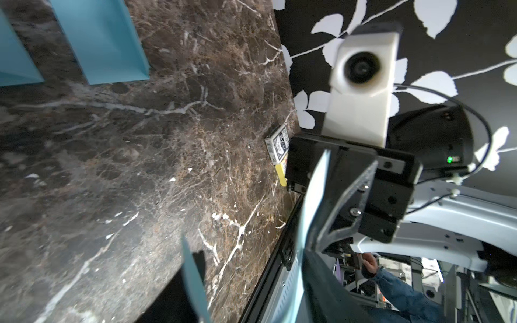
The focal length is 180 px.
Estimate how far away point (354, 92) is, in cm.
12.3
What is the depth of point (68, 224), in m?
0.152
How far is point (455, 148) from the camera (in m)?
0.153
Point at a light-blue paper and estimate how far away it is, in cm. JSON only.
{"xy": [95, 23], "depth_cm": 18.1}
